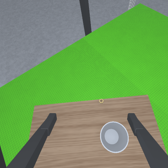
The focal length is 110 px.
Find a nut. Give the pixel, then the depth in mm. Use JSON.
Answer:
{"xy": [101, 102], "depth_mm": 492}

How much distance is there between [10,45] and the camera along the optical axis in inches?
82.97

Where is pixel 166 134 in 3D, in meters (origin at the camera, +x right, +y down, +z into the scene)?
(0.329, 0.203, 0.403)

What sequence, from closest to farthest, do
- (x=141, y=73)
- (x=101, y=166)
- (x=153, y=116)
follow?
(x=101, y=166) < (x=153, y=116) < (x=141, y=73)

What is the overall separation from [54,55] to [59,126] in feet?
1.38

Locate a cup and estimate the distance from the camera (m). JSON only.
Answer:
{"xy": [114, 137], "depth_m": 0.427}

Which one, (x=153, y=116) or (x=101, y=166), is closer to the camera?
(x=101, y=166)

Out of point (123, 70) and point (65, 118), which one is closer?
point (65, 118)

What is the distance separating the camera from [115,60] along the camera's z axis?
59.6 cm

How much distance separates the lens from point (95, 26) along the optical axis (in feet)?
6.61

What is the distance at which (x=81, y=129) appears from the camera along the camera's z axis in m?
0.47

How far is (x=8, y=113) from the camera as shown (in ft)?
1.82

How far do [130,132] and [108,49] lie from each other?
0.47 metres

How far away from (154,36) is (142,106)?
0.46 m

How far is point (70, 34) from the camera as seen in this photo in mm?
2005

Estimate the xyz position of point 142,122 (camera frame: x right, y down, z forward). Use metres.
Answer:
(0.247, 0.163, 0.436)

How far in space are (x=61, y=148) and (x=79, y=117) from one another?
0.14 metres

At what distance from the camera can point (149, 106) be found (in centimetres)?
45.8

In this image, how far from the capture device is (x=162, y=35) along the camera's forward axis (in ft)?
2.05
